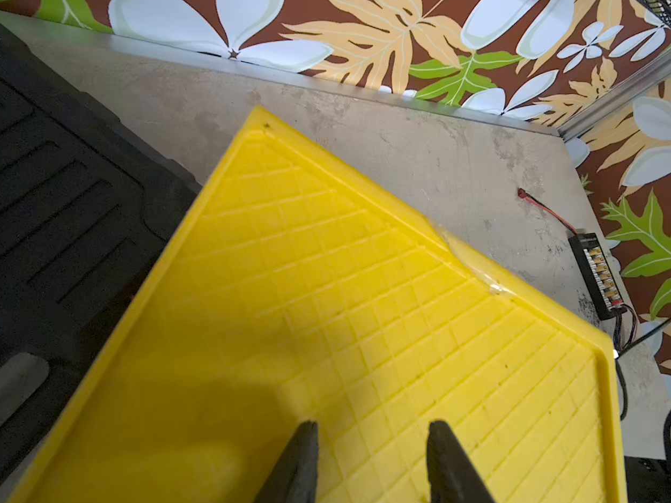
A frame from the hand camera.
Check if point (395, 164) is closer to camera than point (654, 234). Answer in JSON.

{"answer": true}

Check if point (592, 195) is closer to camera than point (257, 341). Answer in JSON.

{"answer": false}

Check if point (644, 88) is closer to camera than point (71, 37). Answer in JSON.

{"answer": false}

What's the distance from my viewpoint to point (392, 492), in cm? Answer in JSON.

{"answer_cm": 10.1}

Measure point (654, 234) to point (592, 195), straight line. Use cm. Answer in JSON.

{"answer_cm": 14.2}

